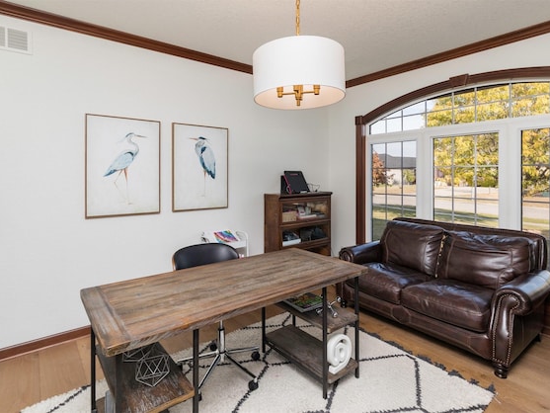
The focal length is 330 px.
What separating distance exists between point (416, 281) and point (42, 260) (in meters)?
3.20

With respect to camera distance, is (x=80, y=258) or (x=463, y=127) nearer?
(x=80, y=258)

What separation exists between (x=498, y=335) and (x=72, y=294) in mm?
3313

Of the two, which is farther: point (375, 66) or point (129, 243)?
point (375, 66)

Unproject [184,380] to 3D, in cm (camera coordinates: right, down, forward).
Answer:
(-44, 85, 158)

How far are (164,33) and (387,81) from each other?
2.65 metres

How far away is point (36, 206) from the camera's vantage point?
2.59 m

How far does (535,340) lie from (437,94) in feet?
8.46

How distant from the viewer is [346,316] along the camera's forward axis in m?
2.20

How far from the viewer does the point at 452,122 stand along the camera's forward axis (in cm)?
362

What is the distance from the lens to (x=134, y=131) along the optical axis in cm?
304

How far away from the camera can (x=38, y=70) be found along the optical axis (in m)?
2.57

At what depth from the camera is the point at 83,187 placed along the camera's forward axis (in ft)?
9.19

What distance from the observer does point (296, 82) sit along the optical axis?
1.66 m

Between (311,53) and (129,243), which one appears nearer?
(311,53)

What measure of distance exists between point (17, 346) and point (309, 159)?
365 cm

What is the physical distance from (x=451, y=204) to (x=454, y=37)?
168 cm

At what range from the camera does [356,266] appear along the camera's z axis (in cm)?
231

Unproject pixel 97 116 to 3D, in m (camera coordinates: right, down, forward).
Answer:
(-1.56, -0.79, 2.84)

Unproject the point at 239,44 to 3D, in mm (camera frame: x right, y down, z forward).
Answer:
(-352, -1591, 3225)

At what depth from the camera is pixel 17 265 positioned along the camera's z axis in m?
2.53

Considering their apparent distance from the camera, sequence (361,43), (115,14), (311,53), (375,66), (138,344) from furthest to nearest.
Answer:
(375,66)
(361,43)
(115,14)
(311,53)
(138,344)

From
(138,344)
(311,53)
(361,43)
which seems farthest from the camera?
(361,43)
